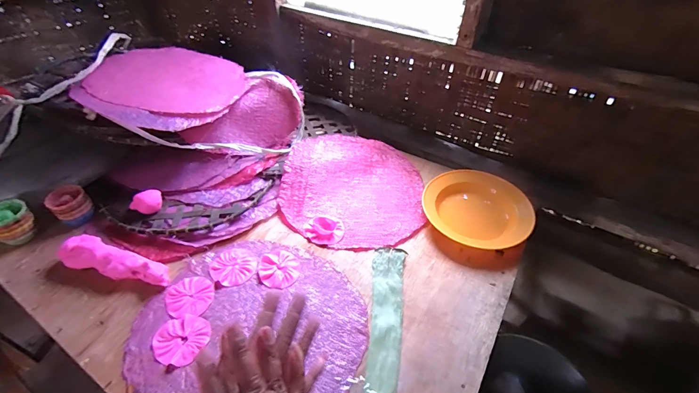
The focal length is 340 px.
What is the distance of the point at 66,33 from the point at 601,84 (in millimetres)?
1717

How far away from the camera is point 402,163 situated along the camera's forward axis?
857 mm

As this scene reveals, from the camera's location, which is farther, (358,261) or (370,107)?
(370,107)

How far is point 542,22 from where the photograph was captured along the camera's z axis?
71.9cm

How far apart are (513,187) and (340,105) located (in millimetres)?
628

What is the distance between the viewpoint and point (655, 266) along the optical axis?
2.687 feet

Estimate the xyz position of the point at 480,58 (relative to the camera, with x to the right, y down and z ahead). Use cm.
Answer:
(28.9, -30.5, 75.0)

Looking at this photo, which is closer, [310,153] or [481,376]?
[481,376]

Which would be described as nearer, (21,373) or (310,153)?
(310,153)

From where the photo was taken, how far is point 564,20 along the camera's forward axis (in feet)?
2.276

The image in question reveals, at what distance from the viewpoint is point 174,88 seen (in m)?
0.807

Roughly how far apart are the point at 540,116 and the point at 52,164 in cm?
109.4

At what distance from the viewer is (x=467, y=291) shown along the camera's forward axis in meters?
0.603

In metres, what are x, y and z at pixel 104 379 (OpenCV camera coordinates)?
(-0.353, 0.263, 0.491)

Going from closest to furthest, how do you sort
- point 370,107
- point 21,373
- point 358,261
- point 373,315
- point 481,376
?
point 481,376 < point 373,315 < point 358,261 < point 370,107 < point 21,373

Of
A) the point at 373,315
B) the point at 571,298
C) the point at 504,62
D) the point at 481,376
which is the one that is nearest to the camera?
the point at 481,376

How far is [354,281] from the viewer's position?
621mm

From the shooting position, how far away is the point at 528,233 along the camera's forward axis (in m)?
0.664

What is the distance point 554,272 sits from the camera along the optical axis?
35.39 inches

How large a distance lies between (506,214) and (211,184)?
64.0cm

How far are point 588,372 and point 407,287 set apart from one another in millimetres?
655

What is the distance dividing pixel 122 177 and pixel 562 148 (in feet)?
3.340

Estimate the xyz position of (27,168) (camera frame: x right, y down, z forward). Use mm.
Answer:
(-669, -57, 707)
